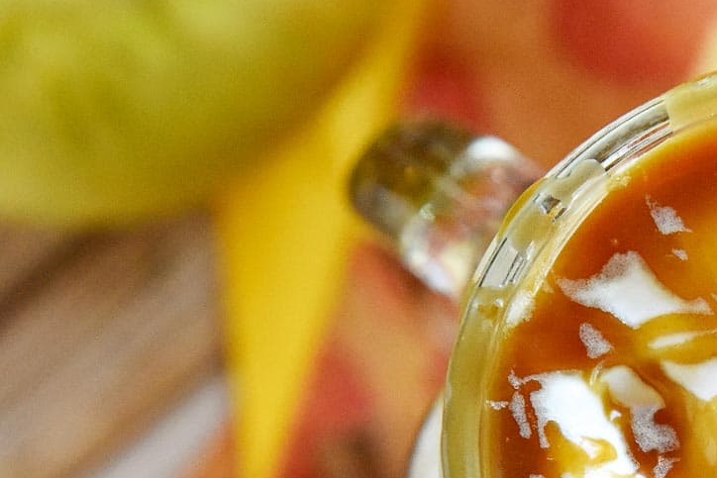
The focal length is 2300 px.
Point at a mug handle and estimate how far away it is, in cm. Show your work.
Position in the image: (439, 196)
Edge pixels: (363, 153), (497, 230)
Apparent size = √((497 - 363)² + (230 - 153)²) = 155 px
Real size ≈ 1.7 cm
Distance = focal length · real size / apparent size = 2300 · 1.7 / 155 = 25.2 cm
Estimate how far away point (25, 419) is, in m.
0.335
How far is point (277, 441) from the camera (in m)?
0.329
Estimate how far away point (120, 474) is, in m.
0.333
